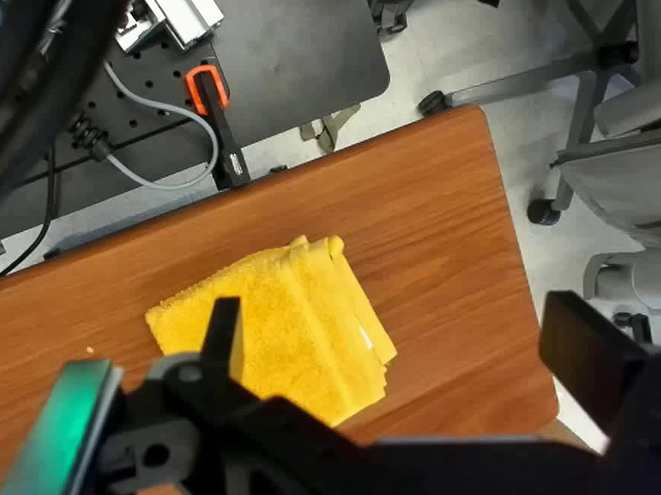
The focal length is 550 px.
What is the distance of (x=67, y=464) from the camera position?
8.3 centimetres

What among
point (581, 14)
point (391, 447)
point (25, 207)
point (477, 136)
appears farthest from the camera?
point (581, 14)

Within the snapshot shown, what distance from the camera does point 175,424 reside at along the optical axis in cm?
10.2

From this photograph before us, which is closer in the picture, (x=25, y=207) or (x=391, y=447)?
(x=391, y=447)

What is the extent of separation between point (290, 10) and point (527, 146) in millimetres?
1023

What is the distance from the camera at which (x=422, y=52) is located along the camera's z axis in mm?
1301

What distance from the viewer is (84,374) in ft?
0.348

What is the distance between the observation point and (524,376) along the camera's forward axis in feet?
1.901

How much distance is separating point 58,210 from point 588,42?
1302mm

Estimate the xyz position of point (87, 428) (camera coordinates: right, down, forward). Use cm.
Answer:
(-4.1, 3.1, 9.1)

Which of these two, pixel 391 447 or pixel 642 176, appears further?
pixel 642 176

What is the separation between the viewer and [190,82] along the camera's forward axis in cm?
46.3

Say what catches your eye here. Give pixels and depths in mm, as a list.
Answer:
- towel [299,327]: 480 mm
- table [419,207]: 519 mm

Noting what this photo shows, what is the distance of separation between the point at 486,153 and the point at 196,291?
29.7 cm

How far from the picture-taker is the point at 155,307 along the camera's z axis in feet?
1.492

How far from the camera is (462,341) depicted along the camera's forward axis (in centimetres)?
55.2

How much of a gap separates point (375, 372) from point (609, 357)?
0.396 metres

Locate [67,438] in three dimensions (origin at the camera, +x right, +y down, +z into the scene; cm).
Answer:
(-4.3, 3.2, 8.9)
